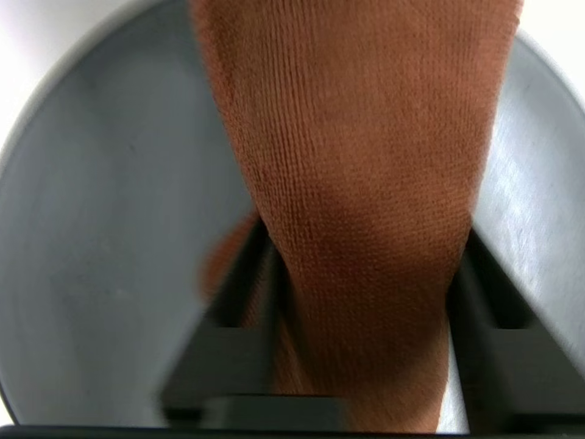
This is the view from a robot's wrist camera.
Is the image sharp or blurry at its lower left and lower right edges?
Blurry

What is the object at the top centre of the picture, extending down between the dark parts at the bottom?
A reddish-brown ribbed cloth

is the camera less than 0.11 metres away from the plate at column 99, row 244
no

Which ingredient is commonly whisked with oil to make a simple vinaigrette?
Vinegar

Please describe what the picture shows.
The picture shows a reddish-brown fabric item held between the dark jaws of a gripper above a round, grey, plate-like surface.

